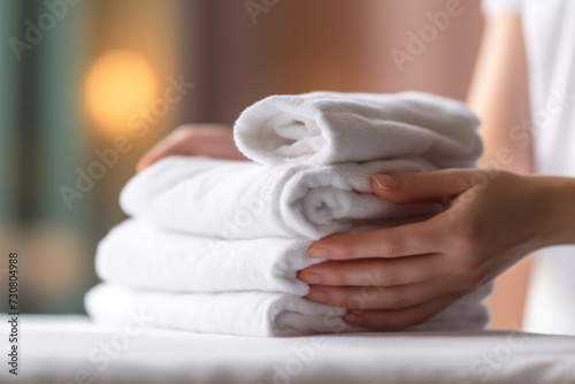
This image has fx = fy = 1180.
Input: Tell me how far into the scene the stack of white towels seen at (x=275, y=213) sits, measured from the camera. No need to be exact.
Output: 80 cm.
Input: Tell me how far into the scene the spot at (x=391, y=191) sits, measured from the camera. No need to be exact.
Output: 81 cm.
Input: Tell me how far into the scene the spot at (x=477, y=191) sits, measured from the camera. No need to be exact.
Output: 81 cm.
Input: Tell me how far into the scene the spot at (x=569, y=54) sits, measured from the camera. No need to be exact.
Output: 116 cm.
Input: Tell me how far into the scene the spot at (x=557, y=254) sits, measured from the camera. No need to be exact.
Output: 116 cm.
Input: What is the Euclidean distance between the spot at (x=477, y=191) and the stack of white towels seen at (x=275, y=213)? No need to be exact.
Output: 14 cm.
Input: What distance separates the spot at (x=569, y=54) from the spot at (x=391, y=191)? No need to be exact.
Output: 43 cm.
